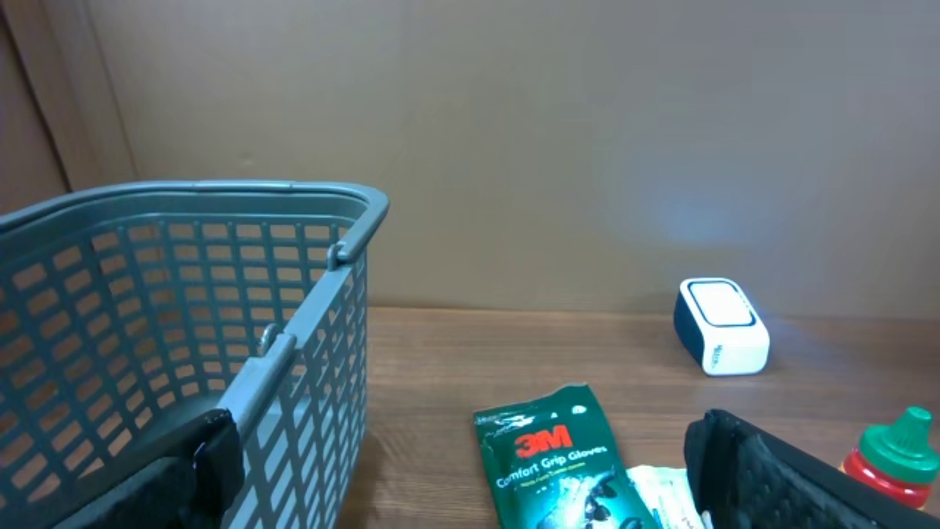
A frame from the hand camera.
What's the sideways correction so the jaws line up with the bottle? right 283mm
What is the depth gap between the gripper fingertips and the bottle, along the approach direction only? 157mm
